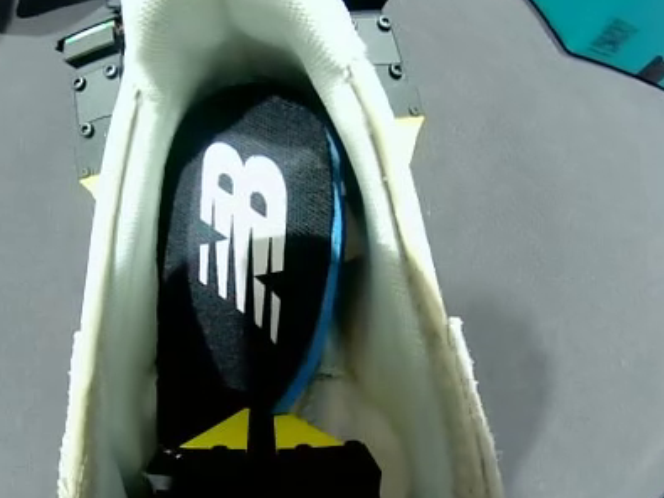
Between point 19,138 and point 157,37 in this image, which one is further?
point 19,138

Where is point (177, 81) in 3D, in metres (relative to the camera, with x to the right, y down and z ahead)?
(-0.035, -0.042, 0.074)

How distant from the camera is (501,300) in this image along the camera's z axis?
0.163m

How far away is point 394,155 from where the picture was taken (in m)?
0.070

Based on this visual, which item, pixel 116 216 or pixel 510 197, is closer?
pixel 116 216

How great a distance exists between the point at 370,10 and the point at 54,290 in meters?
0.193

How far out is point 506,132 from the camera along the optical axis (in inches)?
7.32

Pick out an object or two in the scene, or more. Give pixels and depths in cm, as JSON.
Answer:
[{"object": "black insole", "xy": [239, 249], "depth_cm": 9.7}]

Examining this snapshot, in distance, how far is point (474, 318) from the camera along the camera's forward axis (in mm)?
160

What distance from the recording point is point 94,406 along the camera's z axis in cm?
5.2

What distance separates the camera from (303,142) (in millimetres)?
99

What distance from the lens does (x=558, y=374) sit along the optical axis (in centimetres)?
16.0

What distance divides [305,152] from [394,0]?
7.31 inches

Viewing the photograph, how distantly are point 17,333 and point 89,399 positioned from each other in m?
0.144

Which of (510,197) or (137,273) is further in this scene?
(510,197)

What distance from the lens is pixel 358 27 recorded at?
0.378 feet

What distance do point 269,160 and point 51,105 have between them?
0.591 ft

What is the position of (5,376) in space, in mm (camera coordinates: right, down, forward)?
(-173, 67, 123)
